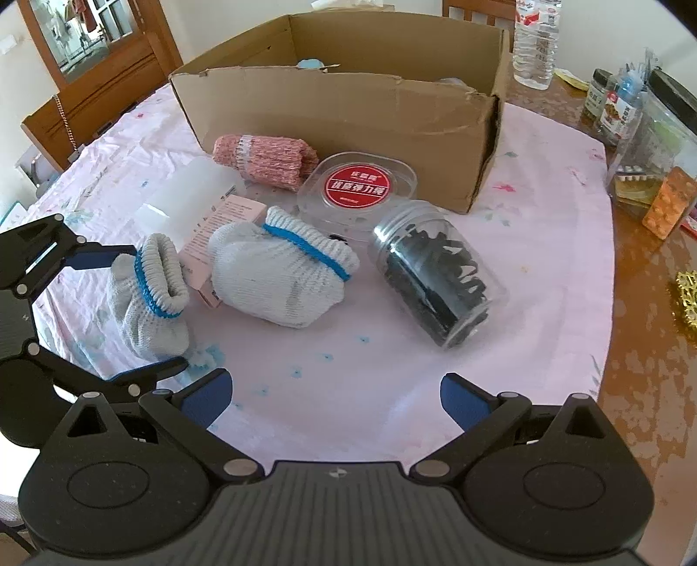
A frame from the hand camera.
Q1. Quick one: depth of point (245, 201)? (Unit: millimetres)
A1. 226 mm

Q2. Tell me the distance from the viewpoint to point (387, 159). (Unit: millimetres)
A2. 216 mm

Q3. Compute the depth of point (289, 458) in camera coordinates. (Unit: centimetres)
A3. 16.4 cm

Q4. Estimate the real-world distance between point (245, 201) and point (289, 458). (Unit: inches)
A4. 7.0 in

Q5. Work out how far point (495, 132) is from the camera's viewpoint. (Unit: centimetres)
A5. 16.0 cm

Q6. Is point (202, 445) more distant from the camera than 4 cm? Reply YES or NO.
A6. YES

